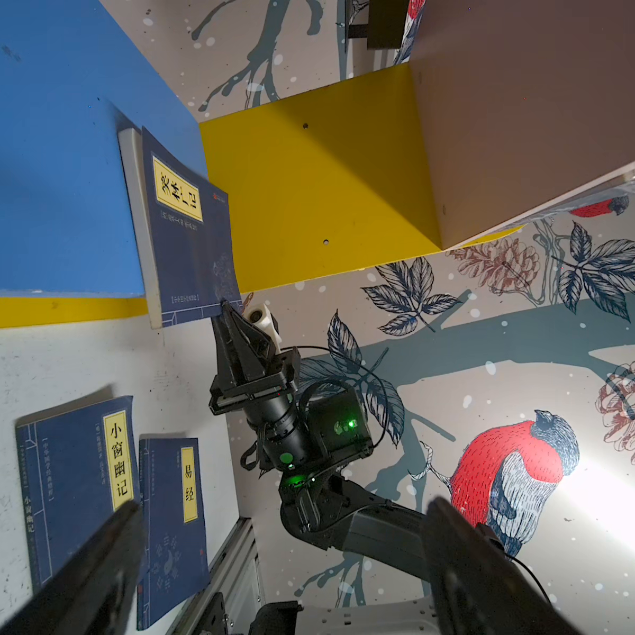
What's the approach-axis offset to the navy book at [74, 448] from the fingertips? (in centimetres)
About 18 cm along the axis.
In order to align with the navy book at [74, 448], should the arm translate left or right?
My answer: left.
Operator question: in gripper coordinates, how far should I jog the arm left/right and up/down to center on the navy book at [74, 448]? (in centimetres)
It's 19 cm to the left and 17 cm down.
